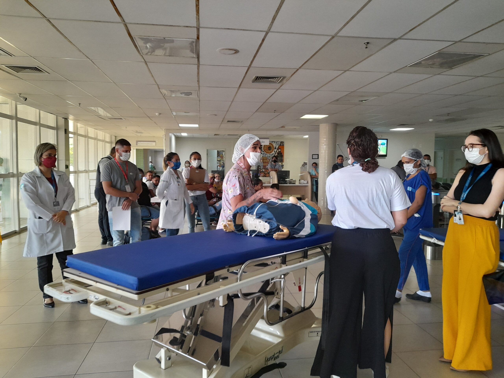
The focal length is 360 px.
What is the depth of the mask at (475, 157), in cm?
255.0
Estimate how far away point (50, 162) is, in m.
3.620
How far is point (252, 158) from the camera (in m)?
2.817
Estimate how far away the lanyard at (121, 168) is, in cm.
432.0
